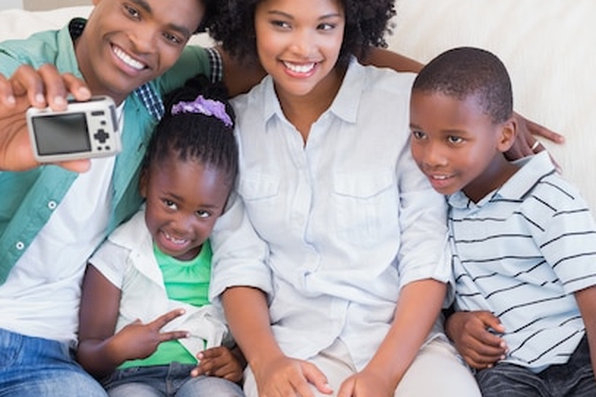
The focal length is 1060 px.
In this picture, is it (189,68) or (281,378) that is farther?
(189,68)

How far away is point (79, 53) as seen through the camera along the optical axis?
1657 millimetres

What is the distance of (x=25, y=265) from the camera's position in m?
1.61

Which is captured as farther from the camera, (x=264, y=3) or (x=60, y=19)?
(x=60, y=19)

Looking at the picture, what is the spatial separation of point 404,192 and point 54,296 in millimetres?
572

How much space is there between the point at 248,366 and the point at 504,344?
1.29 feet

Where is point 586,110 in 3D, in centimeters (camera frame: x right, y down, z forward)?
(49, -15, 179)

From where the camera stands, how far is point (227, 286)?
166 centimetres

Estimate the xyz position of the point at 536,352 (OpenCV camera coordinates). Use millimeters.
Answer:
(356, 230, 1591)

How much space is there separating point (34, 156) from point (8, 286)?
42cm

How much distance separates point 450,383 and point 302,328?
0.26 metres

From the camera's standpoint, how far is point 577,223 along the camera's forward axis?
156 cm

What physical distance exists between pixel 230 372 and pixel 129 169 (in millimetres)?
357

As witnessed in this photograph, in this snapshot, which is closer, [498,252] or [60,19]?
[498,252]

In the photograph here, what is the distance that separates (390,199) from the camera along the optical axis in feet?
5.47

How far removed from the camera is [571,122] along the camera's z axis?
1.79 meters

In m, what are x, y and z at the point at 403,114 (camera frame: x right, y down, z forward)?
(0.17, -0.13, 1.69)

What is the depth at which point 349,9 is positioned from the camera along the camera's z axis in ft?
5.39

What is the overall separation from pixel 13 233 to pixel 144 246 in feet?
0.72

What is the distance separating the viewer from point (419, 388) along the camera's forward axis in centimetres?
152

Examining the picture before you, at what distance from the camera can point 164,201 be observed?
1666 mm
